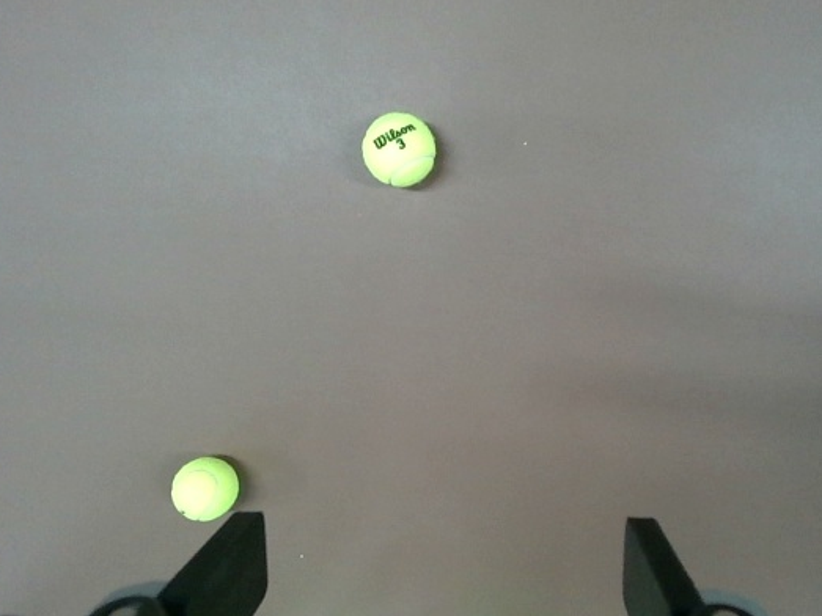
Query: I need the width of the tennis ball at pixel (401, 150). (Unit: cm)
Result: Somewhere near 6.8 cm.
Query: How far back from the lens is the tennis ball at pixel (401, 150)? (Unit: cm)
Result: 55.5 cm from the camera.
